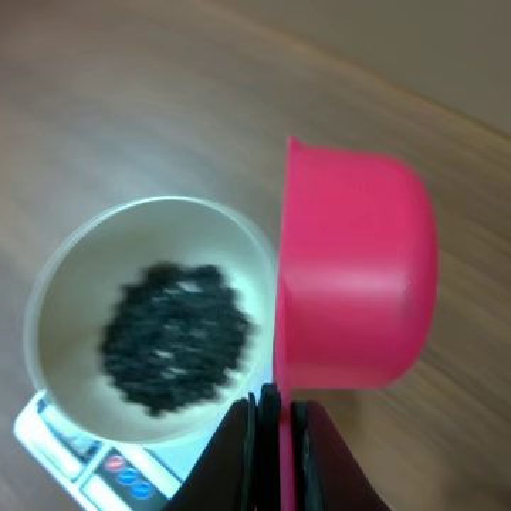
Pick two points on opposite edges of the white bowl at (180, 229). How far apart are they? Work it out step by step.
Actual size ≈ 16.6 cm
Opposite edges: (149, 199), (149, 443)
Size in pixels = 443 - 199 = 244 px
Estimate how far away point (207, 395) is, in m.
0.34
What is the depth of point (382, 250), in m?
0.12
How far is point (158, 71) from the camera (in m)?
0.53
